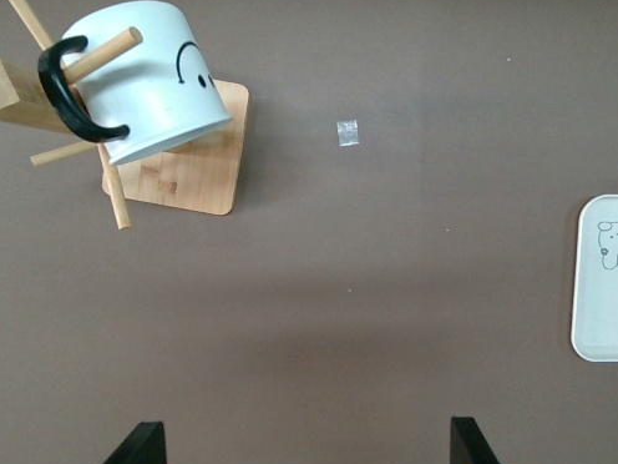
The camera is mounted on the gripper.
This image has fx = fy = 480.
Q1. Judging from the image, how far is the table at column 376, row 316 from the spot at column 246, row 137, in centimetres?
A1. 27.9

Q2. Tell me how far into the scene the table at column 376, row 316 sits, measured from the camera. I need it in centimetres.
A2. 61.9

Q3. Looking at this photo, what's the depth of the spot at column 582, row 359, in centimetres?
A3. 61.1

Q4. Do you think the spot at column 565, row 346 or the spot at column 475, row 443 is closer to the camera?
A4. spot at column 475, row 443

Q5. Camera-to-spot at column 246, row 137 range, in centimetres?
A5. 60.4

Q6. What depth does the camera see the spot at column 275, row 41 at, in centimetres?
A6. 59.1

